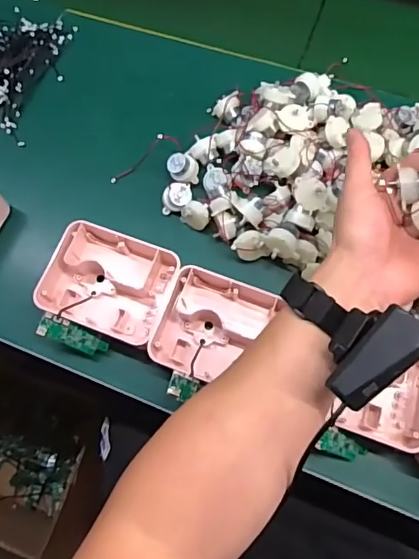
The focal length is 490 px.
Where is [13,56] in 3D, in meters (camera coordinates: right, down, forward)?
(-0.258, -0.294, 0.603)

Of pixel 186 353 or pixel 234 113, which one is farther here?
pixel 234 113

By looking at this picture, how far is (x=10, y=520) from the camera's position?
109.1 cm

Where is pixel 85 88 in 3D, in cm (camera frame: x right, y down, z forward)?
(-16.0, -24.8, 59.8)

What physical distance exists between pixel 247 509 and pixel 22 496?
3.013ft

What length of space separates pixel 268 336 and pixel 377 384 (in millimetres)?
83

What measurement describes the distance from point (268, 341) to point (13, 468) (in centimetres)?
96.2

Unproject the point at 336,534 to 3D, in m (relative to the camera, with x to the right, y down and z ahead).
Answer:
(0.131, 0.257, 0.545)

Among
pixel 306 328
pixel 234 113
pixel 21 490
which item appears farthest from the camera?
pixel 21 490

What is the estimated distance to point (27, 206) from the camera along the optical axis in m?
0.564

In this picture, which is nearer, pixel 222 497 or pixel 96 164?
pixel 222 497

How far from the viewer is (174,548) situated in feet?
1.079

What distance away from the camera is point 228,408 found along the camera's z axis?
35.3cm

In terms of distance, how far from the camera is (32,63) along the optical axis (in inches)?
23.86

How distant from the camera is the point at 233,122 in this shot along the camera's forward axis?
56.2 centimetres

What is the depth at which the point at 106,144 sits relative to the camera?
589 millimetres

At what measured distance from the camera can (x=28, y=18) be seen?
0.616 meters

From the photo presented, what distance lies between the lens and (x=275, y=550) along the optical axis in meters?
0.546

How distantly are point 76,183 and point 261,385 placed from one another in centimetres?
35.0

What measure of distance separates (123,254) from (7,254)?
5.73 inches

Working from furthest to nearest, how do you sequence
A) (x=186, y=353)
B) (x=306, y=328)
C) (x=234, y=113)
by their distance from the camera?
1. (x=234, y=113)
2. (x=186, y=353)
3. (x=306, y=328)

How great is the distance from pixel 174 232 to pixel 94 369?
167mm

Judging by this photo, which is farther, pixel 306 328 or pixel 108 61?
pixel 108 61
